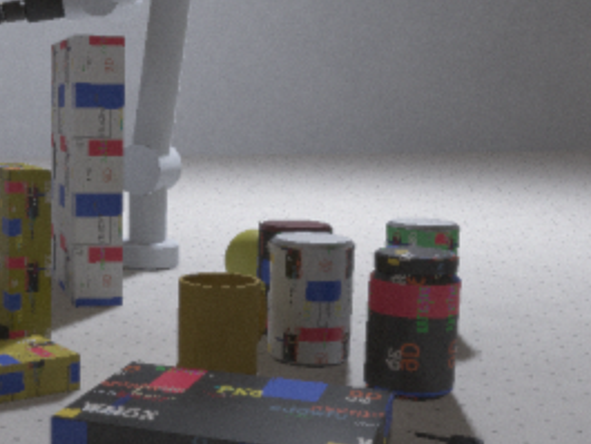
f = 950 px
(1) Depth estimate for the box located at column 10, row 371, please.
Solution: 0.687m.
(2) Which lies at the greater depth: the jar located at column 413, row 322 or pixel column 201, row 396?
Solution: The jar located at column 413, row 322.
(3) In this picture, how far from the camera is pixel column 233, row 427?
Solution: 0.566m.
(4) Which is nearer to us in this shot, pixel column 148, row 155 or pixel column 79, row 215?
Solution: Pixel column 79, row 215.
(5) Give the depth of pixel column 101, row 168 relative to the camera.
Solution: 1.014m.
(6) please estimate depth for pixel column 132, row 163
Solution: 1.257m.
